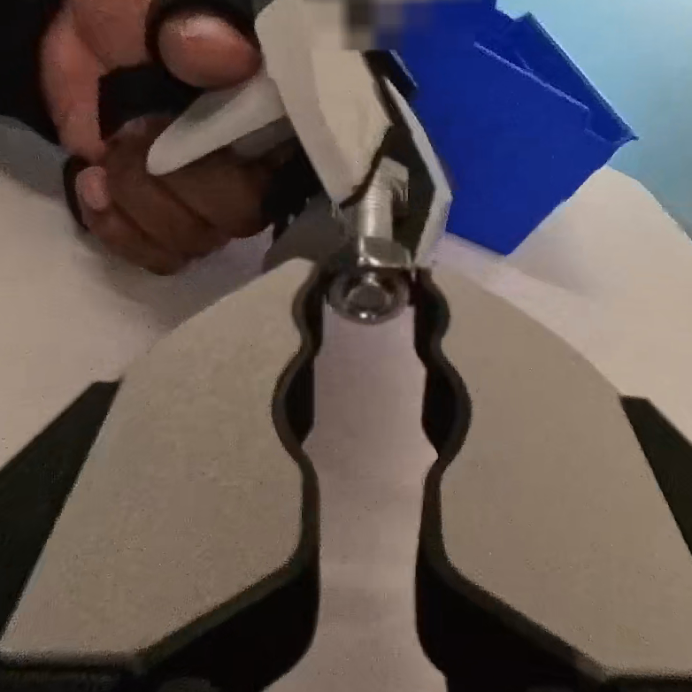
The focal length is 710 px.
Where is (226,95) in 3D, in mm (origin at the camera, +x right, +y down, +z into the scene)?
(-28, -62, 173)

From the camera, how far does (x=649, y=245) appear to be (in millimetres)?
599

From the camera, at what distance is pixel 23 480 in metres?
0.080

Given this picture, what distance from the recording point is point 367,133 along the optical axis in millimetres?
146

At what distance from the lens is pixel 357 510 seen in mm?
231

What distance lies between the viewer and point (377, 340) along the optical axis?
30.3 centimetres

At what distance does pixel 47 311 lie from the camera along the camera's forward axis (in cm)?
22.7

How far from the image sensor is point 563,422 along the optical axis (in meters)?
0.086

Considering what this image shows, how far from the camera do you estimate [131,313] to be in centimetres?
24.4

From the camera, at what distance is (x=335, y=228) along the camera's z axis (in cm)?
19.2
